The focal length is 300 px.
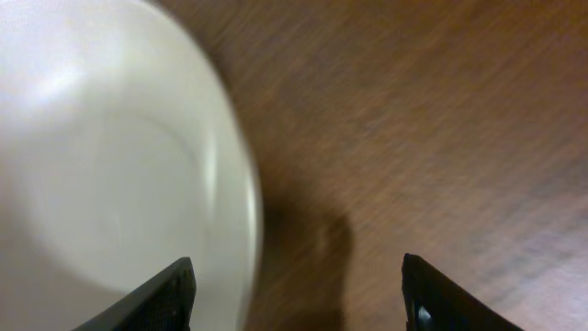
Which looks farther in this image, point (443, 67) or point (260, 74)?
point (260, 74)

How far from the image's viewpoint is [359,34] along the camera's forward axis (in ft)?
0.45

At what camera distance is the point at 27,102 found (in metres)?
0.18

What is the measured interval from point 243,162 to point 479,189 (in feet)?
0.33

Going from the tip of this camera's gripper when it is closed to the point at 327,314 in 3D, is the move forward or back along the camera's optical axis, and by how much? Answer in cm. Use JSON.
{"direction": "forward", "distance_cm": 3.2}

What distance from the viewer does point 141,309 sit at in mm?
65

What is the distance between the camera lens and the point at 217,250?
5.65 inches

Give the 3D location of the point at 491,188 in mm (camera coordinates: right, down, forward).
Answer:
(79, 10, 116)

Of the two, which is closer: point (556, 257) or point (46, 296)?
point (556, 257)

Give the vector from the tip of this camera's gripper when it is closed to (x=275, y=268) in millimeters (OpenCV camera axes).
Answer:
(-7, 12, 41)

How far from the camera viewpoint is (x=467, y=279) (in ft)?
0.38

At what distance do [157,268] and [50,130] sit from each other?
11.0cm

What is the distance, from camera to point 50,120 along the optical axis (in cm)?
17.8

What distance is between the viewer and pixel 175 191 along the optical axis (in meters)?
0.15

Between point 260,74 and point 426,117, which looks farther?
point 260,74

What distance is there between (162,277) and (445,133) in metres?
0.12

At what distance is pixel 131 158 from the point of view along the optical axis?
163 millimetres

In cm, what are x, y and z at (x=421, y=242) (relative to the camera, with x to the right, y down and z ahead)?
(5.3, 3.2, 12.1)

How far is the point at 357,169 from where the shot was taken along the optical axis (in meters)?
0.13

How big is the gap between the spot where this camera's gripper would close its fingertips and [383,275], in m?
0.05

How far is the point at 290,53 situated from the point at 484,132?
0.09 m

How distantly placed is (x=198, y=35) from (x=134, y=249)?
11.9 centimetres

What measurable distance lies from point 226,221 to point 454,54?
126 millimetres

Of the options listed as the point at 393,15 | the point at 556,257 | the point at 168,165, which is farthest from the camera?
the point at 168,165

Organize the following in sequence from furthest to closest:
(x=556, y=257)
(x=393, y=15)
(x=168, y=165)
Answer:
(x=168, y=165), (x=393, y=15), (x=556, y=257)

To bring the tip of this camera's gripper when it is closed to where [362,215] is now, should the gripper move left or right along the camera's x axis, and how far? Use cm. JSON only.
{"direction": "right", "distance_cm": 3.1}

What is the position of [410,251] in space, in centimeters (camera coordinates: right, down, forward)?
(4.9, 3.6, 12.2)
